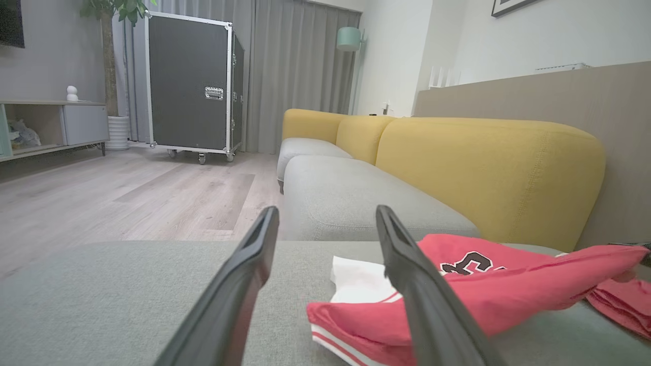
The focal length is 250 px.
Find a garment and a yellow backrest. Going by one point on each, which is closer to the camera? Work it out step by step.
Garment: pixel (523, 282), depth ~ 23.3 cm
Yellow backrest: pixel (511, 171), depth ~ 73.6 cm
Compare the depths: 23.3 < 73.6
Closer: garment
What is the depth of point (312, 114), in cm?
277.6
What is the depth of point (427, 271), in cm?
7.1
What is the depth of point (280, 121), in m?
3.51
